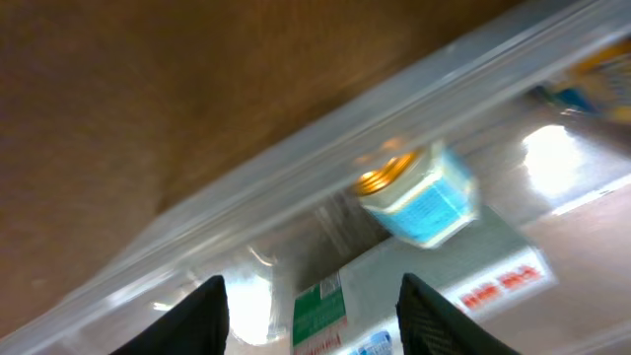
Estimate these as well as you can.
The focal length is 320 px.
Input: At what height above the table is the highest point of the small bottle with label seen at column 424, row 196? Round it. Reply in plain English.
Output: Its top is 0.05 m up.
